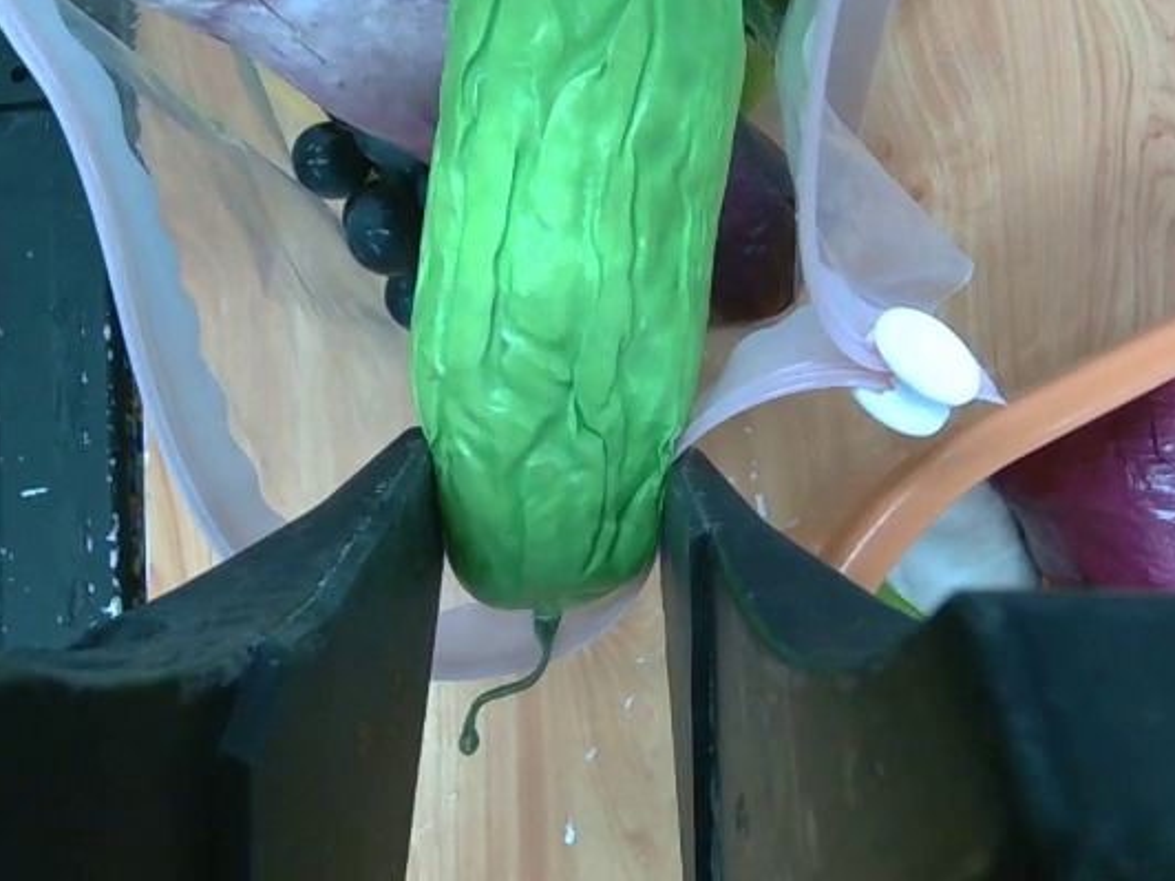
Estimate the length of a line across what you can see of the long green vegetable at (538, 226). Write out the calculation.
Physical span ≈ 3.6 cm
Edges: (428, 213), (713, 247)
Span in pixels = sqrt((713 - 428)^2 + (247 - 213)^2) = 287 px
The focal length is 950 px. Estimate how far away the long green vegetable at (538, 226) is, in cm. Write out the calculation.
Distance = focal length * physical span / span in pixels = 950 * 3.6 / 287 = 11.9 cm
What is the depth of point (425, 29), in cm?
13.4
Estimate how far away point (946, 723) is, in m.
0.035
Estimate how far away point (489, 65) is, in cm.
11.6
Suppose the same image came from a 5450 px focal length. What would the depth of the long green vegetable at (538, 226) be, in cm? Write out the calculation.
Distance = focal length * physical span / span in pixels = 5450 * 3.6 / 287 = 68.4 cm
